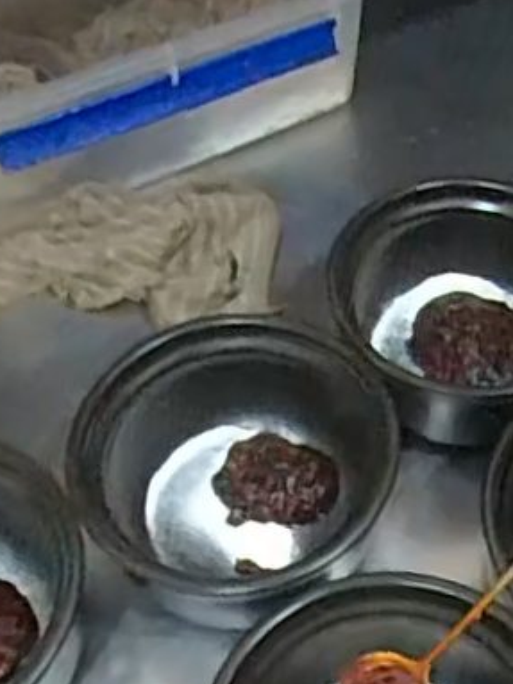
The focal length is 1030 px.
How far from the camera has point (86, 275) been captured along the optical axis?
71.2 centimetres

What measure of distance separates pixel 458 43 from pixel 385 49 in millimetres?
89

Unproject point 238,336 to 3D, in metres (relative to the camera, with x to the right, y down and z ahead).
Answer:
(-0.010, -0.003, 0.599)

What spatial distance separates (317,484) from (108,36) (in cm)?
49.1

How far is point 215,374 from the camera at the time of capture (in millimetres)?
598

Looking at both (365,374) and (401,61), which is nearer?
(365,374)

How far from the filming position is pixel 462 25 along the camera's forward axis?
35.46 inches

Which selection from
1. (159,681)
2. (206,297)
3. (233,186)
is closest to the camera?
(159,681)

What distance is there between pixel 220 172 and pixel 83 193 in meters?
0.102

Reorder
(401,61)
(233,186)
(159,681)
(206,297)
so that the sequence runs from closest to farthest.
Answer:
(159,681)
(206,297)
(233,186)
(401,61)

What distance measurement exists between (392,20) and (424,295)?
0.279 metres

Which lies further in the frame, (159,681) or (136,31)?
(136,31)

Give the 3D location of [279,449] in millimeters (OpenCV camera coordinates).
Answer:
(15, 64, 623)

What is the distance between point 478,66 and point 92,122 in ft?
1.204

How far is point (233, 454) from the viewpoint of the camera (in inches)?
24.75

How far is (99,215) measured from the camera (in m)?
0.750

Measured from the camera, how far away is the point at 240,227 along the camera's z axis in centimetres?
76.2

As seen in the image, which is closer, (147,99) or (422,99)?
(147,99)

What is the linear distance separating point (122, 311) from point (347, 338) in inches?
8.11

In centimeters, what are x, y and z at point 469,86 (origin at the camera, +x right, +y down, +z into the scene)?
(18.7, -22.5, 89.3)

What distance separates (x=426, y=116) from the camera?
885mm

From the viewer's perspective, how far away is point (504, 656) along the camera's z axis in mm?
488

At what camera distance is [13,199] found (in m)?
0.781
